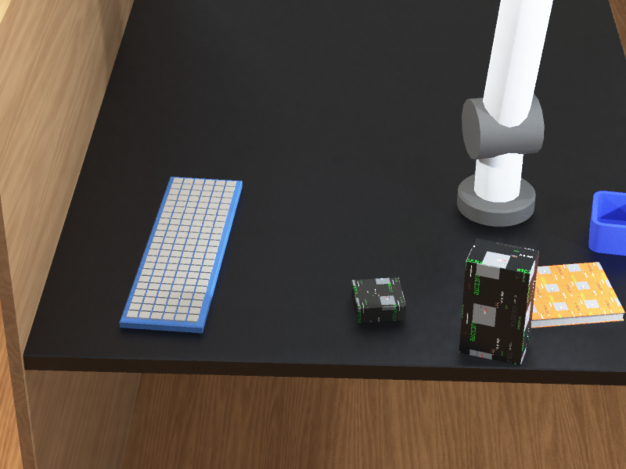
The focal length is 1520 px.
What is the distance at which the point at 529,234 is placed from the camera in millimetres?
2584

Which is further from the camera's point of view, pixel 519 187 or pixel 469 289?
pixel 519 187

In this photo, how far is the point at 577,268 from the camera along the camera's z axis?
2473 mm

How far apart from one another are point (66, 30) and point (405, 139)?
0.671 metres

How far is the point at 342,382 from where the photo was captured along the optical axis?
3.594 meters

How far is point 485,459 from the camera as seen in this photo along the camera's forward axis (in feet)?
11.067

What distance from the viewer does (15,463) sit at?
3.354 metres

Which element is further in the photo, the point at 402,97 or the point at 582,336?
the point at 402,97

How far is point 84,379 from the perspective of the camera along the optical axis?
2840mm

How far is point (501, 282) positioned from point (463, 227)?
396 mm

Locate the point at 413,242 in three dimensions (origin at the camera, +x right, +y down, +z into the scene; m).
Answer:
(0.170, 0.014, 2.563)

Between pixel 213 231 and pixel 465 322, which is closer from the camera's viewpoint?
pixel 465 322

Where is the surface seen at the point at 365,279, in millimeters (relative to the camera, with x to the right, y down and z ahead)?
(84, 72, 2422)

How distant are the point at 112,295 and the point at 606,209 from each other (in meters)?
0.858

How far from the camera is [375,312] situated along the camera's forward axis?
236.5 cm

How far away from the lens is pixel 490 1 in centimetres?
335.9

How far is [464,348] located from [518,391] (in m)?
1.306
